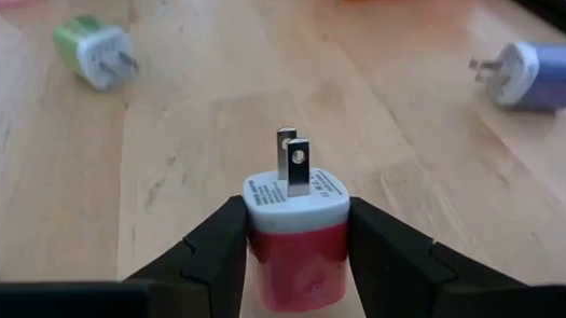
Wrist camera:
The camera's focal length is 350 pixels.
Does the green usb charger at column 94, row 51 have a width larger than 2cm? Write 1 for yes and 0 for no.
1
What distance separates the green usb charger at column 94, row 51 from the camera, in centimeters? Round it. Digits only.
18
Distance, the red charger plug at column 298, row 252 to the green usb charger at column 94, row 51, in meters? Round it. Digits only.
0.16
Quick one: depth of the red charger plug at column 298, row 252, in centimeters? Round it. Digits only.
9
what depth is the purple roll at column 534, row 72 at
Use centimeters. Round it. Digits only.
17
